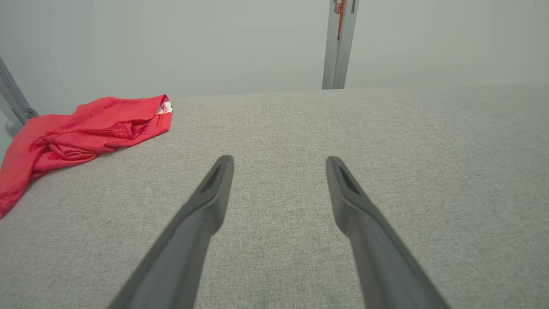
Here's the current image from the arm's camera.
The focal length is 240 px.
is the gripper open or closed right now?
open, fingers apart
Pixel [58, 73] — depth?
Looks like 67.8cm.
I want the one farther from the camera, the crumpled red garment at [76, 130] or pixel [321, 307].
It would be the crumpled red garment at [76, 130].
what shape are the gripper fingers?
They are long and narrow with blunt, rounded tips.
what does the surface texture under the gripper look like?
It has a fine, speckled, fabric-like weave.
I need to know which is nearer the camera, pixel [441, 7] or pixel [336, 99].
Looks like pixel [336, 99].
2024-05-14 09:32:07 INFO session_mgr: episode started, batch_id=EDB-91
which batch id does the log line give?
The batch id in the log is EDB-91.
